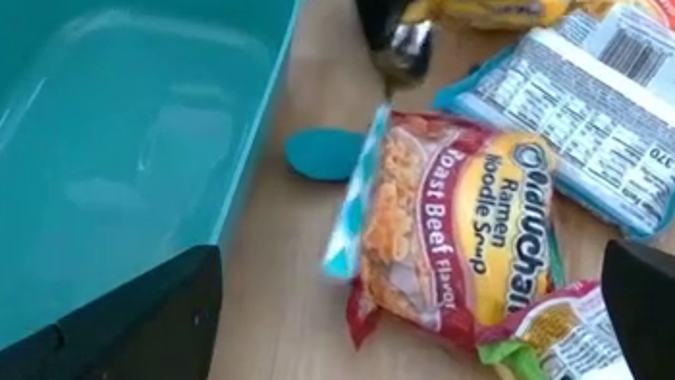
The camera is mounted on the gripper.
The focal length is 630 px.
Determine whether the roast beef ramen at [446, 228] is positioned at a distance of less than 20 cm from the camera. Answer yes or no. No.
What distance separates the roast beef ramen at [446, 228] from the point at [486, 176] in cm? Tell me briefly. 3.5 cm or so.
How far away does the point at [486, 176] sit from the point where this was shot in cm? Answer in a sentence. That's 30.5 cm.
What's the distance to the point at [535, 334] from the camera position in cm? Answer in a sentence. The depth is 25.9 cm.
